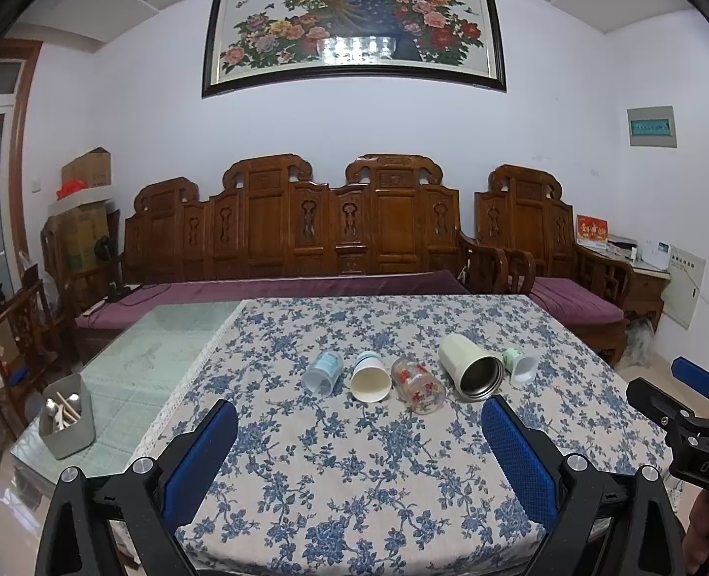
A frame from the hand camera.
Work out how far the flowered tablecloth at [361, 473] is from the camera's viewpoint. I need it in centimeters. ~35.3 cm
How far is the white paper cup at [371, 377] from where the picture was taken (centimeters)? ~48.8 cm
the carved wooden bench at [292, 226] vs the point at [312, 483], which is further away the carved wooden bench at [292, 226]
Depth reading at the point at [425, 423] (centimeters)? ~44.0 cm
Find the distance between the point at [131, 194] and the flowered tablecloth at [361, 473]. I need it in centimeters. ~217.9 cm
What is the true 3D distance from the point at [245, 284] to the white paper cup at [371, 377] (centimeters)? ~119.3 cm
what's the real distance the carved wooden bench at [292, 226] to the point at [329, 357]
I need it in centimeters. ~117.9 cm
